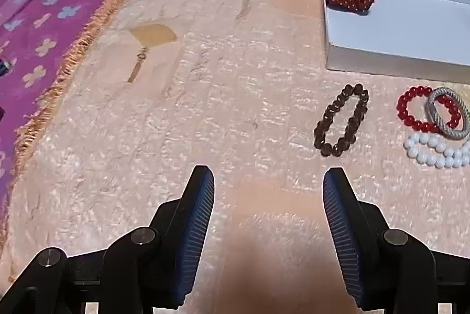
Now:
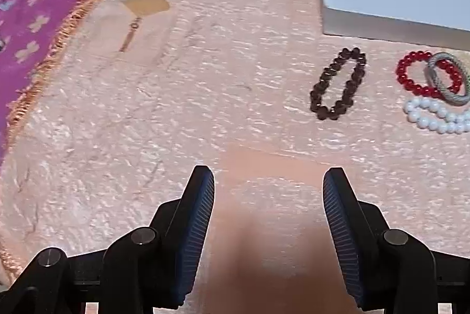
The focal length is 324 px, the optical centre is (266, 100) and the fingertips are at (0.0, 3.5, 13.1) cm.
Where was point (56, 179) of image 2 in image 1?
[67, 208]
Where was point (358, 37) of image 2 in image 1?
[361, 72]
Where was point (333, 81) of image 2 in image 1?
[336, 118]
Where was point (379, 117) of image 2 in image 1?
[380, 153]
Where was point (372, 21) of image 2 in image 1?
[375, 57]
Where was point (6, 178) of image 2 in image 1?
[17, 205]
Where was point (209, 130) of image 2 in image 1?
[218, 165]
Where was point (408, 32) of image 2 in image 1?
[409, 67]
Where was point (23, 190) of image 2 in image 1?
[35, 217]
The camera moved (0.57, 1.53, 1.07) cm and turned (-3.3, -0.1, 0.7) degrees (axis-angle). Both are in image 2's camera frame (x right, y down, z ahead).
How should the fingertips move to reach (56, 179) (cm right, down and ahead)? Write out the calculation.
Match in image 1: (67, 208)
Lens distortion: too large to triangulate
Estimated depth ≈ 21.8 cm
Right of the camera ≈ -17.1 cm
Down from the camera ≈ 6.4 cm
From the fingertips = (right, down, depth) − fingertips = (-17.1, 6.4, 21.8) − (0.0, 3.5, 13.1) = (-17.1, 2.9, 8.7) cm
Between the fingers? no
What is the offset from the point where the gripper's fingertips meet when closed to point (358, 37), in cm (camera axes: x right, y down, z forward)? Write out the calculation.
Match in image 1: (361, 72)
Lens distortion: too large to triangulate
Estimated depth ≈ 31.9 cm
Right of the camera ≈ 9.4 cm
Down from the camera ≈ -6.5 cm
From the fingertips = (right, down, depth) − fingertips = (9.4, -6.5, 31.9) − (0.0, 3.5, 13.1) = (9.4, -10.0, 18.8) cm
Between the fingers? no
